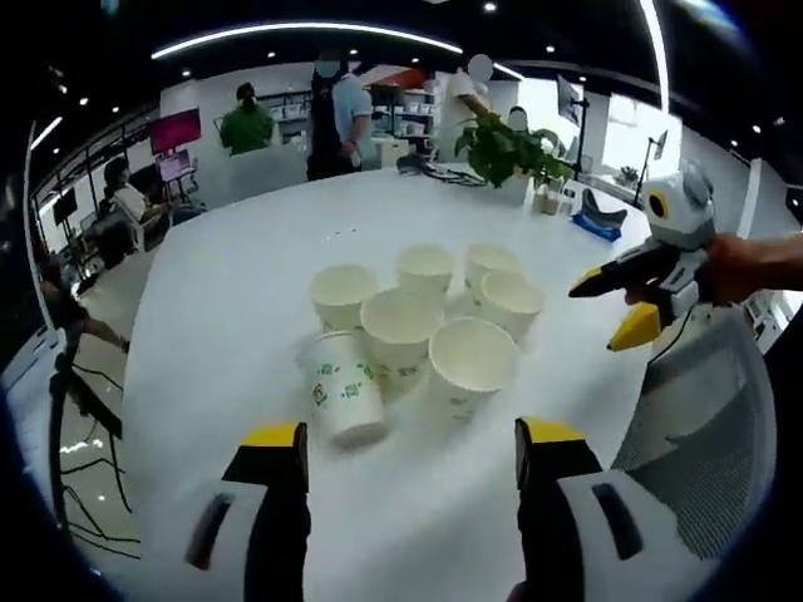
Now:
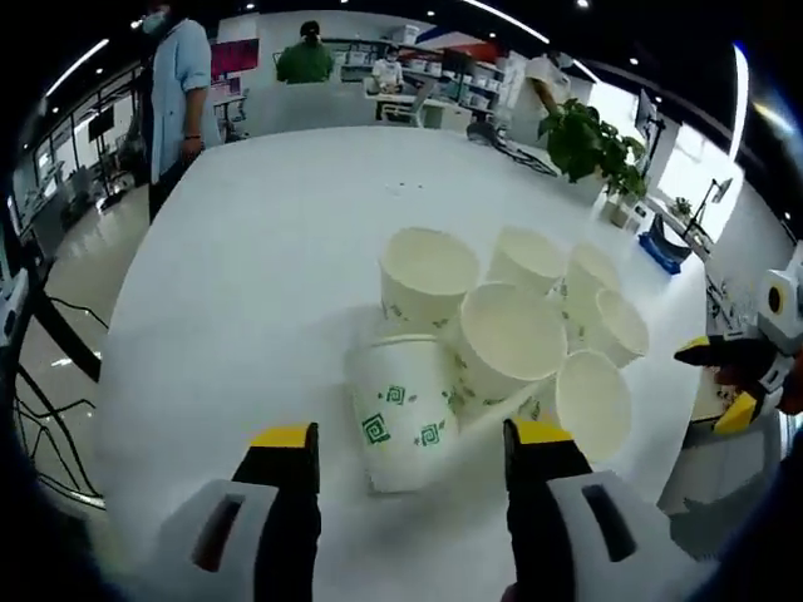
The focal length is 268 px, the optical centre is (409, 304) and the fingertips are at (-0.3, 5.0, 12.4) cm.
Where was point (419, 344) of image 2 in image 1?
[339, 337]
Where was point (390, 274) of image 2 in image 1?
[315, 299]
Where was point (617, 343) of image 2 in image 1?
[501, 309]
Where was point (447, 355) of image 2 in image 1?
[360, 343]
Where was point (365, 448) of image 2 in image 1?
[316, 409]
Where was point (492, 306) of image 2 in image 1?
[384, 305]
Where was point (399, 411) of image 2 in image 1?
[331, 380]
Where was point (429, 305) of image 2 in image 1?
[346, 313]
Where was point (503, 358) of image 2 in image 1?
[392, 333]
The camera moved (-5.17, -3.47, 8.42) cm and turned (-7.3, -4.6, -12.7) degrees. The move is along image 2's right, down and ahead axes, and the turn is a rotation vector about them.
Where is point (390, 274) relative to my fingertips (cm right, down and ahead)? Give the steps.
Same point in image 1: (315, 299)
Lens distortion: too large to triangulate
Estimated depth ≈ 17.4 cm
Right of the camera = (x − centre x) × depth ÷ focal length = (390 − 409) × 17.4 ÷ 268 = -1.2 cm
Down from the camera = (y − centre y) × depth ÷ focal length = (274 − 304) × 17.4 ÷ 268 = -1.9 cm
Offset = (right, down, depth) − fingertips = (-1.2, -1.9, 17.4) − (-0.3, 5.0, 12.4) = (-0.9, -6.9, 5.0) cm
Would closing now pinch that exact spot? no
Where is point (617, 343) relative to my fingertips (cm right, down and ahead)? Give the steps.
Same point in image 1: (501, 309)
Lens distortion: too large to triangulate
Estimated depth ≈ 16.1 cm
Right of the camera ≈ 16.4 cm
Down from the camera ≈ 3.1 cm
Offset = (right, down, depth) − fingertips = (16.4, 3.1, 16.1) − (-0.3, 5.0, 12.4) = (16.7, -1.9, 3.7) cm
Would closing now pinch that exact spot? no
